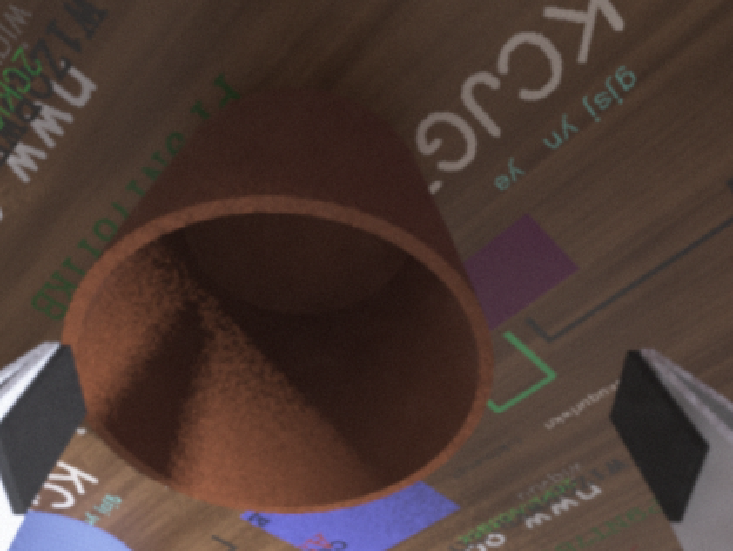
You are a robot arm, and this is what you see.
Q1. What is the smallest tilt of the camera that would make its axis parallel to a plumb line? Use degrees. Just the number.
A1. 34

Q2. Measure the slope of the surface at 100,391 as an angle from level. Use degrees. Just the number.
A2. 87

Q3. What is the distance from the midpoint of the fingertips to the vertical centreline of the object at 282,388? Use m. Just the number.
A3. 0.034

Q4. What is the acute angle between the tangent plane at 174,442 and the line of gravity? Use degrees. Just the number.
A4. 3

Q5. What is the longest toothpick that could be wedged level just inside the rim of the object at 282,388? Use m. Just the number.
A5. 0.090

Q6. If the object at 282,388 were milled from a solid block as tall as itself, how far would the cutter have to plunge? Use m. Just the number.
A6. 0.080

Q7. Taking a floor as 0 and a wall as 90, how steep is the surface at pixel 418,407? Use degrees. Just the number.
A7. 86

